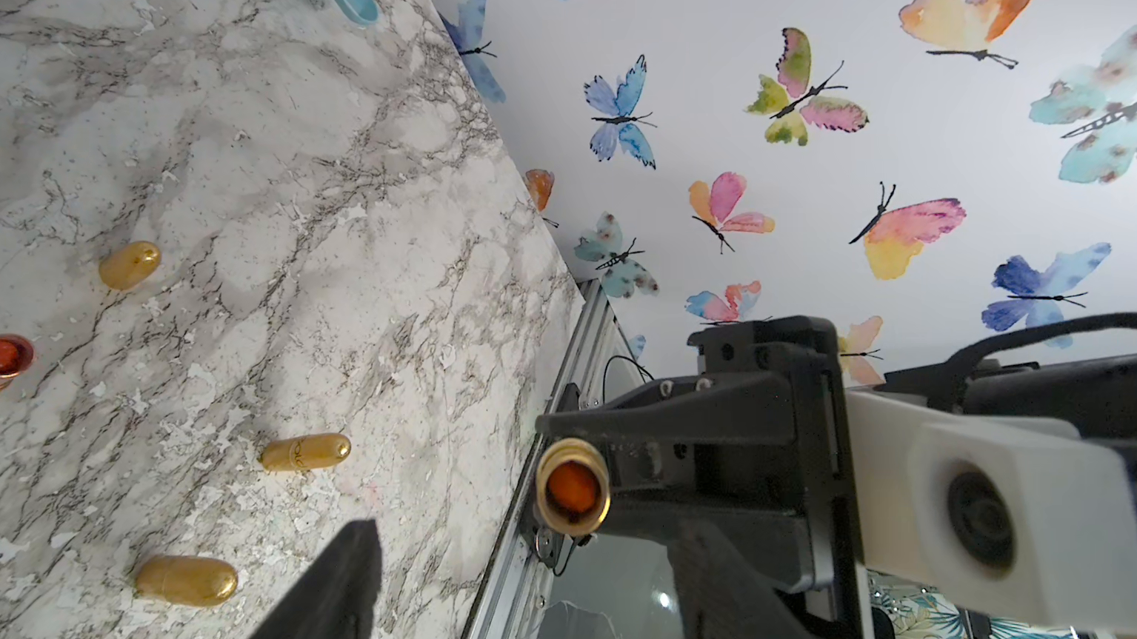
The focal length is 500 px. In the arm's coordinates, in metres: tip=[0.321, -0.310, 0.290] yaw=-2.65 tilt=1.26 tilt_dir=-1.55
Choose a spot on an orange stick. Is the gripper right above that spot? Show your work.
Orange stick: pixel (571, 491)
Spot straight below the gripper: (50, 567)
Gap right in the image ≈ 0.030 m
Gap up in the image ≈ 0.011 m
Image right, in the arm's axes = (cos(yaw), sin(yaw)) = (cos(-2.65), sin(-2.65)) = (-0.882, -0.472)
Image up, in the arm's axes = (-sin(yaw), cos(yaw)) = (0.472, -0.882)
Move = gap right · image right + gap up · image up = 0.030 · (-0.882, -0.472) + 0.011 · (0.472, -0.882) = (-0.021, -0.024) m
New position = tip + move = (0.321, -0.310) + (-0.021, -0.024) = (0.300, -0.334) m
Length of the move = √((-0.021)² + (-0.024)²) = 0.032 m
Lined up (within 0.02 m)? 0.032 ≥ 0.02, so no
